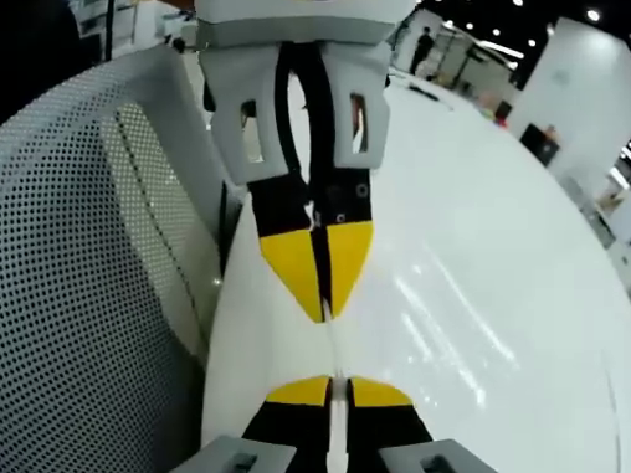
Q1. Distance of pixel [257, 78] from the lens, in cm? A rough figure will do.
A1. 9 cm

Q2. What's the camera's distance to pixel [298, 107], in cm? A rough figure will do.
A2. 44 cm

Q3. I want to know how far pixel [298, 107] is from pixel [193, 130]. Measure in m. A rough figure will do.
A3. 0.30 m

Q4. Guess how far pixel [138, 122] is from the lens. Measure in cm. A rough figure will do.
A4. 13 cm

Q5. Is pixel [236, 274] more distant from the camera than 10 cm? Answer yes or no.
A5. Yes

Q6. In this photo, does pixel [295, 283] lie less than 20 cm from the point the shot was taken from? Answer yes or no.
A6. Yes

